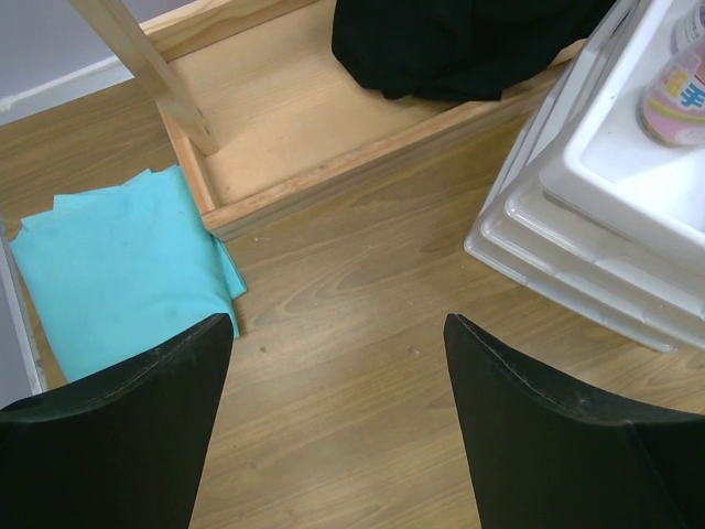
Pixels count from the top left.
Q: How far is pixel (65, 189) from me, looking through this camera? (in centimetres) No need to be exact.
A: 47 centimetres
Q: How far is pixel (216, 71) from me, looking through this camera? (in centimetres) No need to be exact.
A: 48 centimetres
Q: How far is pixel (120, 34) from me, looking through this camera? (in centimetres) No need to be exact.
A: 29 centimetres
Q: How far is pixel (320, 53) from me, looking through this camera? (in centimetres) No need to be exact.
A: 49 centimetres
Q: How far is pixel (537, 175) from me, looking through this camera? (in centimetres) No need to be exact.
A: 26 centimetres
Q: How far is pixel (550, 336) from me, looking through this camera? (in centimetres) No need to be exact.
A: 44 centimetres
